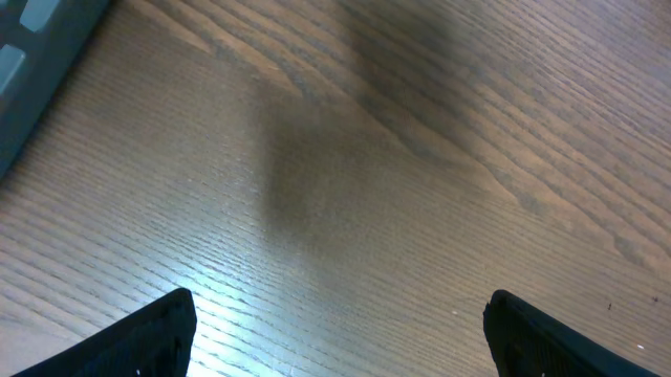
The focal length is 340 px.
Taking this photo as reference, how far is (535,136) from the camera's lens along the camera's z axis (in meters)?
0.236

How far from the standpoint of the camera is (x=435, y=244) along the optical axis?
0.222 metres

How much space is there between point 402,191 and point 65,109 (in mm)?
204

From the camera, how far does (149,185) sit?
0.646ft

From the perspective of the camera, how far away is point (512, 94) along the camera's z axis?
234 mm

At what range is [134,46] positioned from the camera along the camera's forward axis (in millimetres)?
199

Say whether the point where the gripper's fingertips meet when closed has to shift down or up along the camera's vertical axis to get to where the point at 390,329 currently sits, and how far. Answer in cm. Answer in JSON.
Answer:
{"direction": "down", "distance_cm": 5.5}

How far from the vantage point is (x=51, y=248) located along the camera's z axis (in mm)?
188

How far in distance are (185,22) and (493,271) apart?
25.2 centimetres

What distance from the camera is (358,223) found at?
0.215 m

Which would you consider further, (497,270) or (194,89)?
(497,270)

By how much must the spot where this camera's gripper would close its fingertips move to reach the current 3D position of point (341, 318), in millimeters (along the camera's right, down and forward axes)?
(3, 47, 116)

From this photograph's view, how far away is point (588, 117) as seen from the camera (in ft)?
0.797

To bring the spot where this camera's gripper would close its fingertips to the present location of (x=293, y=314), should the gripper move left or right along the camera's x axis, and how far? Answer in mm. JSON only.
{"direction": "left", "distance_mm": 27}

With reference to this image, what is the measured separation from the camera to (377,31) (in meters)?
0.221

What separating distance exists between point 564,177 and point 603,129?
49 millimetres

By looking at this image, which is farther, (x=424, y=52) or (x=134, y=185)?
(x=424, y=52)

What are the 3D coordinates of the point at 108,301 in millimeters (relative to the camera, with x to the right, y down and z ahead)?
(-131, 64, 191)

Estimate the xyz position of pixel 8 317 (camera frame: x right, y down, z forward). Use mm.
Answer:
(-179, 70, 184)

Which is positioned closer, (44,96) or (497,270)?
(44,96)

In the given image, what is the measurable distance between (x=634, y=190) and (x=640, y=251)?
4.5cm

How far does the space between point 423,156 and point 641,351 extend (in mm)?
213

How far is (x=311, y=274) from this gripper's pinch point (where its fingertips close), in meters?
0.116

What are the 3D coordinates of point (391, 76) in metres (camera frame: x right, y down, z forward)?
(0.035, -0.073, 0.222)

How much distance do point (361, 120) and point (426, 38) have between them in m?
0.073
